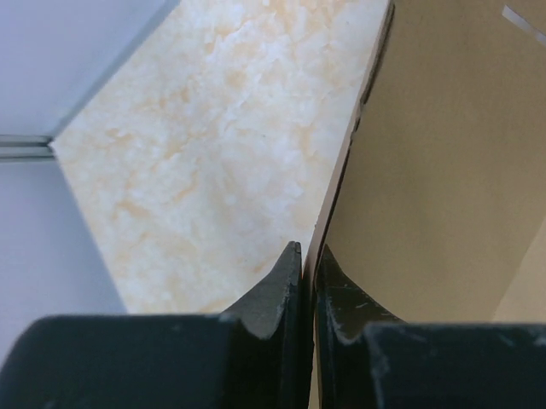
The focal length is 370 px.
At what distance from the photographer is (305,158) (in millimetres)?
376

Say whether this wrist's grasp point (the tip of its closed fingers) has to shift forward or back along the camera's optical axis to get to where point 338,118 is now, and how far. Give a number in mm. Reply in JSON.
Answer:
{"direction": "forward", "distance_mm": 204}

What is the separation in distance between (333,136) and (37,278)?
0.454 metres

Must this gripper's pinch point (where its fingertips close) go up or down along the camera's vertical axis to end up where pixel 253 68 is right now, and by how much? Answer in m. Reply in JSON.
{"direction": "up", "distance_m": 0.163}

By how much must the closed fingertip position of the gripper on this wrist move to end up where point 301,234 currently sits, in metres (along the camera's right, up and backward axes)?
(0.016, -0.013, -0.242)

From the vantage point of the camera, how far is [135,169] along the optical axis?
503mm

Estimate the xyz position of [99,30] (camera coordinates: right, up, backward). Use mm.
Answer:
(-205, 207, -455)

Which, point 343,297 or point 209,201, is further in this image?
point 209,201

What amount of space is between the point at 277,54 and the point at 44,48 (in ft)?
0.909

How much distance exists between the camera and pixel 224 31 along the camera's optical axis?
0.404 metres

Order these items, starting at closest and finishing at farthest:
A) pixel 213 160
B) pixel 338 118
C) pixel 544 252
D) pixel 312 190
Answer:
pixel 544 252, pixel 338 118, pixel 312 190, pixel 213 160

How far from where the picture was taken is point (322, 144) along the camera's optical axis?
1.195 ft

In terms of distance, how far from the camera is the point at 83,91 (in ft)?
1.750

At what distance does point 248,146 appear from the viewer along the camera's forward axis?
1.342 feet

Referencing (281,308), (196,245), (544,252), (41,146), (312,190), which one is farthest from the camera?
(41,146)

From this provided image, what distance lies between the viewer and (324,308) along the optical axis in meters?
0.084

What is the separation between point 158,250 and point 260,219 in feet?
0.555

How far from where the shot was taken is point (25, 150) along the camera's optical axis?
23.18 inches

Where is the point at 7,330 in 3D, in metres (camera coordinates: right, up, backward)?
(-0.326, -0.155, -0.484)

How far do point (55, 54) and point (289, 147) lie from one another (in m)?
0.311

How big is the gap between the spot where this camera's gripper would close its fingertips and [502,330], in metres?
0.118

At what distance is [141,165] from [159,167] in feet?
0.103

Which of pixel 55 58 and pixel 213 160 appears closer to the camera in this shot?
pixel 213 160

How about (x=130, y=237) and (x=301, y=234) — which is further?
(x=130, y=237)

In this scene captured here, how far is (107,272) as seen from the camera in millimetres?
582

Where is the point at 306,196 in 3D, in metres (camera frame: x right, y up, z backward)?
(0.035, 0.008, -0.381)

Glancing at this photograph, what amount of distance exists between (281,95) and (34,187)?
435 mm
